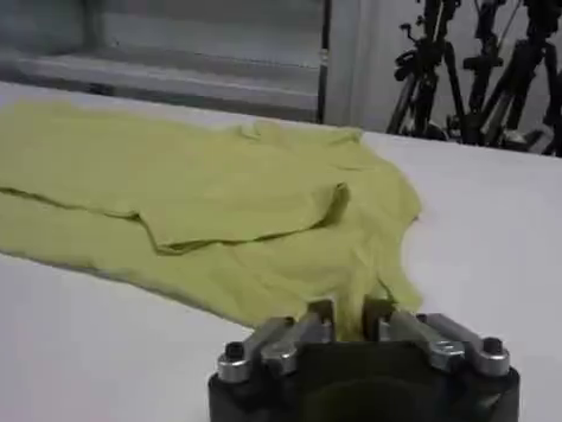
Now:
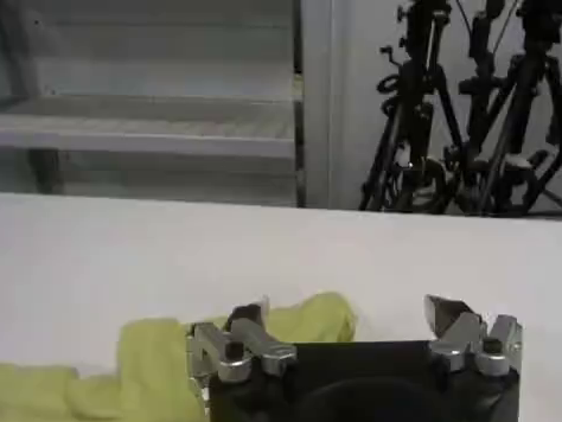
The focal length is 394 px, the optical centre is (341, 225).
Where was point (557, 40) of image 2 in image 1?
[555, 29]
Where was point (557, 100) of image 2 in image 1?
[553, 84]
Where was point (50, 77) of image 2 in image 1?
[116, 30]
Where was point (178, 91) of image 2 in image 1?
[223, 51]
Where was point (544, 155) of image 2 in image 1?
[539, 135]
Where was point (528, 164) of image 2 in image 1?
[523, 140]
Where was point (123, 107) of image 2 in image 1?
[176, 59]
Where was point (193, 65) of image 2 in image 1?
[239, 29]
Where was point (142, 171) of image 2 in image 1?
hidden
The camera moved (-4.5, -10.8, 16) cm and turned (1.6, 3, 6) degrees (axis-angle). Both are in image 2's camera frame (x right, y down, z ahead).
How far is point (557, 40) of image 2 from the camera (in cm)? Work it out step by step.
Match in image 1: (555, 29)
Lens distortion: small
Without the rotation = (555, 29) rotated by (-1.6, -3, -6) degrees = (506, 28)
Disparity in x = 506 − 557 = -51 px
Pixels from centre = 506 − 341 = 165 px
Depth = (focal length × move right − pixels from centre × move ahead) / disparity = (394 × (-4.5) − 165 × 16) / (-51) = (-1773 − 2640) / (-51) = -4413 / (-51) = 86.5 cm
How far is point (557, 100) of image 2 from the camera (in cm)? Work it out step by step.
Match in image 1: (553, 84)
Lens distortion: small
Without the rotation = (553, 84) rotated by (-1.6, -3, -6) degrees = (511, 80)
Disparity in x = 511 − 557 = -46 px
Pixels from centre = 511 − 341 = 170 px
Depth = (focal length × move right − pixels from centre × move ahead) / disparity = (394 × (-4.5) − 170 × 16) / (-46) = (-1773 − 2720) / (-46) = -4493 / (-46) = 97.7 cm
